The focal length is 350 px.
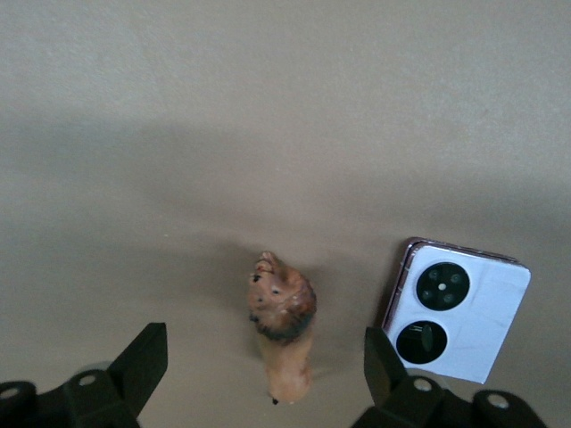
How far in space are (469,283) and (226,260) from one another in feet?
0.482

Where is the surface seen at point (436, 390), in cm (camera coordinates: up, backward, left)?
(-5.2, -10.3, -4.5)

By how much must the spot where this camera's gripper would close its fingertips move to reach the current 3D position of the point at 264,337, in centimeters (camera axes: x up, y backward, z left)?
(0.5, -0.2, 0.1)

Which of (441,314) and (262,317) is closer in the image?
(262,317)

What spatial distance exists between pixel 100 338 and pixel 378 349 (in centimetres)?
19.8

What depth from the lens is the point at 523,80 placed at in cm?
18.8

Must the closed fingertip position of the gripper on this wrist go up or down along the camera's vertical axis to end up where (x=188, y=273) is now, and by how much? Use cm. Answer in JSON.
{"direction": "up", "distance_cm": 2.7}

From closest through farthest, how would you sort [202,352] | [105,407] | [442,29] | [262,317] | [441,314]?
[105,407]
[262,317]
[442,29]
[441,314]
[202,352]

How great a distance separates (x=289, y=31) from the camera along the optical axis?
0.185 m

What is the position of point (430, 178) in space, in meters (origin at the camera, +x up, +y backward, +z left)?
(0.023, -0.203, -0.084)

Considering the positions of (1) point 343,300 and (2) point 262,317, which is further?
(1) point 343,300

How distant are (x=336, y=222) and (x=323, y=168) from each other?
0.112ft

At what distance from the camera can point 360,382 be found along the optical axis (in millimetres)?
239

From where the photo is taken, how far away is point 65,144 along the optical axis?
0.204 meters

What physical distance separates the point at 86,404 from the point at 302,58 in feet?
0.586

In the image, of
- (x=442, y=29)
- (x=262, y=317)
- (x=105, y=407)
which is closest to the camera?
(x=105, y=407)

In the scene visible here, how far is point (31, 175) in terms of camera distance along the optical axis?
0.686 ft

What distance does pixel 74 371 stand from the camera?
0.800 feet

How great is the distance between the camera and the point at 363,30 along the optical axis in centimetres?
18.4

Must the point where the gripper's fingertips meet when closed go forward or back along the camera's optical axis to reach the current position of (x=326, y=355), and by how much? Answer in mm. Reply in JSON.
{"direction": "forward", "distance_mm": 70}

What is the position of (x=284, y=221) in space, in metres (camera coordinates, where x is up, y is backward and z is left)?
(-0.002, -0.212, 0.003)

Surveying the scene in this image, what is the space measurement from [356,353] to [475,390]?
8.9cm

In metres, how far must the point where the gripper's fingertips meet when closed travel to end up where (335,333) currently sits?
0.079

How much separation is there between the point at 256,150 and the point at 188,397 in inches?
7.17

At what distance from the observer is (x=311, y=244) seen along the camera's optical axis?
0.215 meters

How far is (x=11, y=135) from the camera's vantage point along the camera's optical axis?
0.203m

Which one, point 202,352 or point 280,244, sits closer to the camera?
point 280,244
